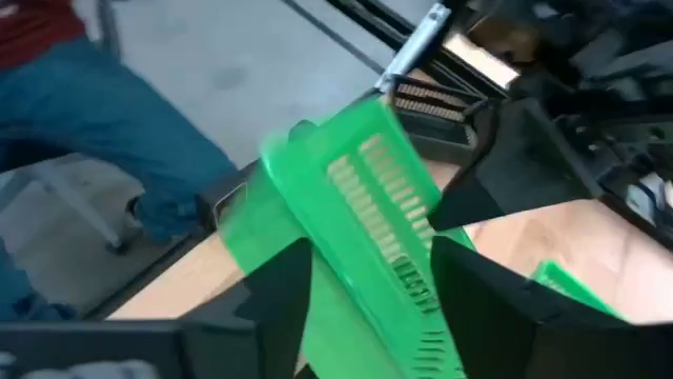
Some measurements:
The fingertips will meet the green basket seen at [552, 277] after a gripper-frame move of 216 mm right, 154 mm down and 209 mm forward.
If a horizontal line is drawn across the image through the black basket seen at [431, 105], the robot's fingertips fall below it.
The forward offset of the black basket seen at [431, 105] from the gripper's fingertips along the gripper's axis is 419 mm.
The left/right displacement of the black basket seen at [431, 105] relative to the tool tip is 128 mm right.
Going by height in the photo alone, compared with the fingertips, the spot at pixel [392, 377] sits lower.
